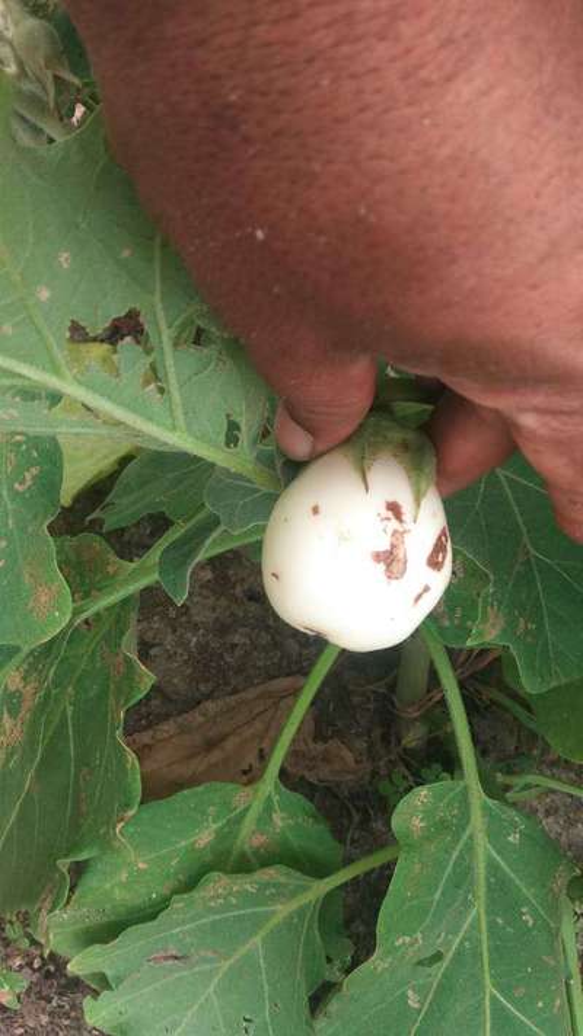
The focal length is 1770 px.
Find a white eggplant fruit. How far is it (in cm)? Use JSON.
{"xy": [359, 542], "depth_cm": 47.1}
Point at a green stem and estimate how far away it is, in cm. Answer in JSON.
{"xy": [282, 749], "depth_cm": 62.8}
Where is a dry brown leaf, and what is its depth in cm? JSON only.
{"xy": [235, 743], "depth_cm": 71.4}
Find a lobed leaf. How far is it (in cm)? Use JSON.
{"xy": [188, 857], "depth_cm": 61.6}
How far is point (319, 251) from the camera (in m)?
0.400
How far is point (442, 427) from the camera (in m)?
0.480
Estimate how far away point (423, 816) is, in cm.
59.8
